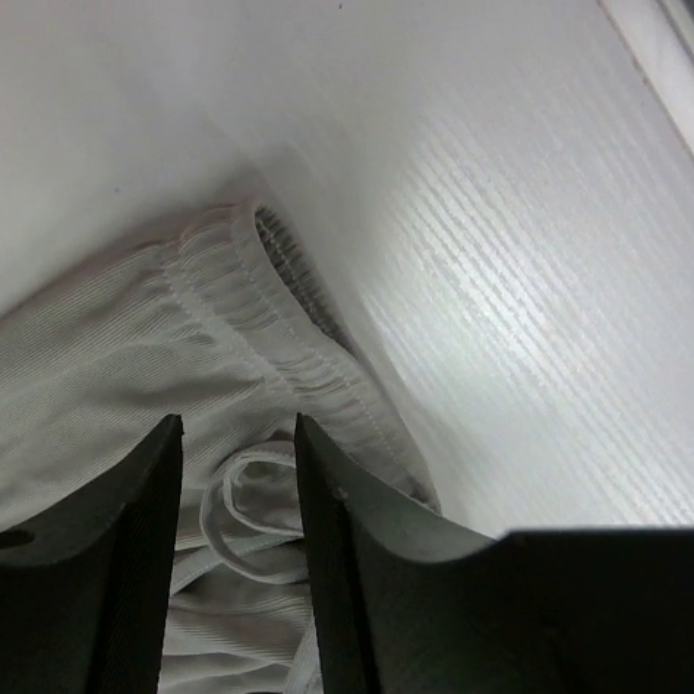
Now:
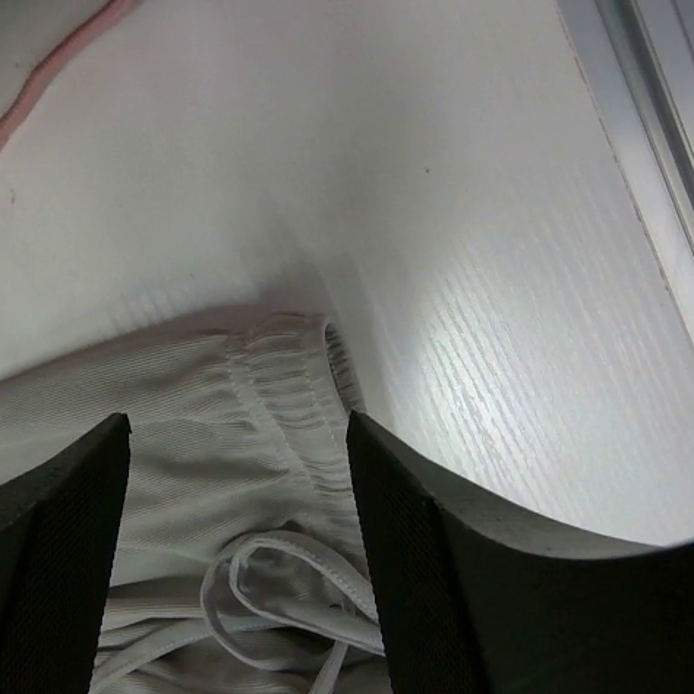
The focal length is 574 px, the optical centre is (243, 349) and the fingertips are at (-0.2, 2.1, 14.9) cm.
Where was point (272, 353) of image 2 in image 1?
[204, 251]
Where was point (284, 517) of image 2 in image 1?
[270, 428]
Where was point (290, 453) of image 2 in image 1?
[258, 359]
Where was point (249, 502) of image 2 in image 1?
[231, 419]
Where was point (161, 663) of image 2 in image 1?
[183, 596]
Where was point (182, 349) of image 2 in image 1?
[117, 270]
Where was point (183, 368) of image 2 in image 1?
[122, 290]
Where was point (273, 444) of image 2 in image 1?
[237, 353]
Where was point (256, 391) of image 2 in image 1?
[200, 297]
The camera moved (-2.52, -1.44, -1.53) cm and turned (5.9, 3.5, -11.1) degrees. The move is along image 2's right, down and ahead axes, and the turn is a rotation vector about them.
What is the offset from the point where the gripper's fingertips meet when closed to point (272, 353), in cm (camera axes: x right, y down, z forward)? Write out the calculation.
Same point in image 1: (204, 251)
Lens distortion: small
Corrected for the turn = (204, 251) rotated by (-5.9, -3.5, 11.1) degrees = (183, 301)
Disparity in x = 183 - 272 = -89 px
Pixels from centre = 183 - 243 = -60 px
Depth = (focal length · move right - pixels from centre · move ahead) / disparity = (574 · (-2.52) - (-60) · (-1.53)) / (-89) = (-1446.48 - 91.8) / (-89) = -1538.28 / (-89) = 17.3 cm
Right of the camera = (x - centre x) · depth / focal length = (272 - 243) · 17.3 / 574 = 0.9 cm
Down from the camera = (y - centre y) · depth / focal length = (353 - 349) · 17.3 / 574 = 0.1 cm
Offset = (right, down, depth) - fingertips = (0.9, 0.1, 17.3) - (-0.2, 2.1, 14.9) = (1.1, -2.0, 2.4) cm
Would the fingertips close on that exact spot? no
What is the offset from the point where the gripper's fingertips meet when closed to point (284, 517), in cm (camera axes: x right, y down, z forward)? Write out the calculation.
Same point in image 1: (270, 428)
Lens distortion: small
Corrected for the turn = (270, 428) rotated by (-5.9, -3.5, 11.1) degrees = (213, 489)
Disparity in x = 213 - 284 = -71 px
Pixels from centre = 213 - 243 = -30 px
Depth = (focal length · move right - pixels from centre · move ahead) / disparity = (574 · (-2.52) - (-30) · (-1.53)) / (-71) = (-1446.48 - 45.9) / (-71) = -1492.38 / (-71) = 21.0 cm
Right of the camera = (x - centre x) · depth / focal length = (284 - 243) · 21.0 / 574 = 1.5 cm
Down from the camera = (y - centre y) · depth / focal length = (517 - 349) · 21.0 / 574 = 6.1 cm
Offset = (right, down, depth) - fingertips = (1.5, 6.1, 21.0) - (-0.2, 2.1, 14.9) = (1.7, 4.0, 6.1) cm
Would the fingertips close on that exact spot? no
